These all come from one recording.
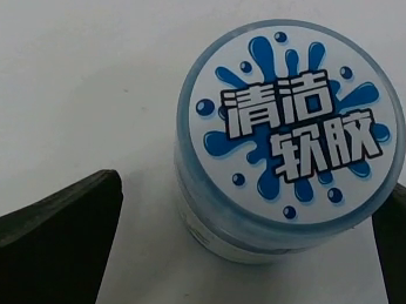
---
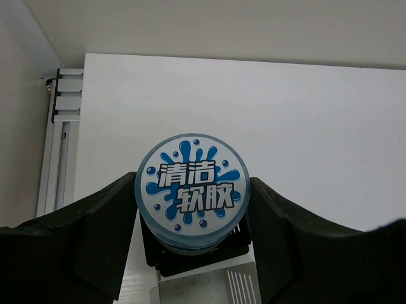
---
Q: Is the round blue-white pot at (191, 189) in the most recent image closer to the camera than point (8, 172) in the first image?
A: Yes
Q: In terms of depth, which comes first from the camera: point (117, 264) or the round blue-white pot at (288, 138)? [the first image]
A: round blue-white pot at (288, 138)
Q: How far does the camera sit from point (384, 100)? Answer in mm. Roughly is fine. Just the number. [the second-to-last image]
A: 116
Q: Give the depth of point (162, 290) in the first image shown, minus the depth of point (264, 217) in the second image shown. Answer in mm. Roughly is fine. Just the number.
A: 67
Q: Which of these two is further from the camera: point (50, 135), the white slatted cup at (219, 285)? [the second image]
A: point (50, 135)
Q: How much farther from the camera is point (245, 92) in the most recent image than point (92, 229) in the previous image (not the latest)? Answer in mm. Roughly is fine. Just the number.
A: 247
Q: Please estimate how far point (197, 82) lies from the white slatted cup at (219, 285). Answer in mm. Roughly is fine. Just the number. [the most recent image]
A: 271
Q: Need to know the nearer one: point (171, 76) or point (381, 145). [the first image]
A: point (381, 145)
